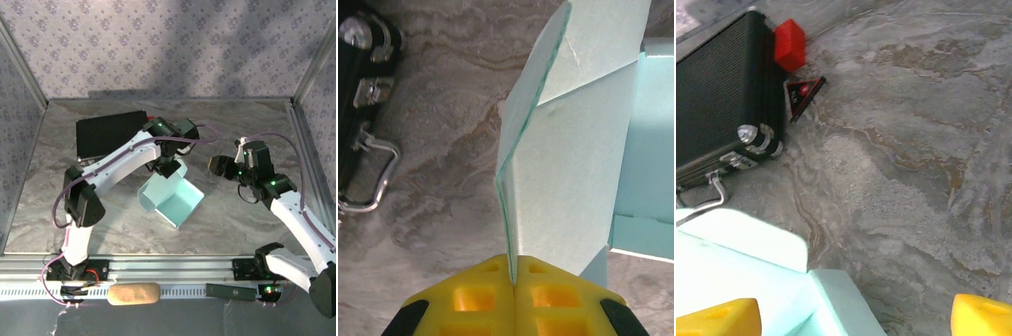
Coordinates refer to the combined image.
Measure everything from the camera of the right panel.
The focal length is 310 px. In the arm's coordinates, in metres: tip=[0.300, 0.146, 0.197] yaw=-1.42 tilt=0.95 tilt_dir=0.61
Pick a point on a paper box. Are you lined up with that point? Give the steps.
Paper box: at (716, 273)
Going straight down, the gripper lands at: (980, 312)
Error right in the picture ≈ -0.153 m
Error up in the picture ≈ 0.028 m
Picture right, in the arm's axes = (cos(yaw), sin(yaw)) = (cos(-1.42), sin(-1.42)) = (0.150, -0.989)
Picture up, in the arm's axes = (-sin(yaw), cos(yaw)) = (0.989, 0.150)
Move = error right × picture right + error up × picture up = -0.153 × (0.150, -0.989) + 0.028 × (0.989, 0.150) = (0.005, 0.156) m
Target = tip + move = (0.300, 0.146) + (0.005, 0.156) = (0.305, 0.302) m
Length of the move = √(0.005² + 0.156²) = 0.156 m
Lined up (within 0.02 m)? 0.156 ≥ 0.02, so no
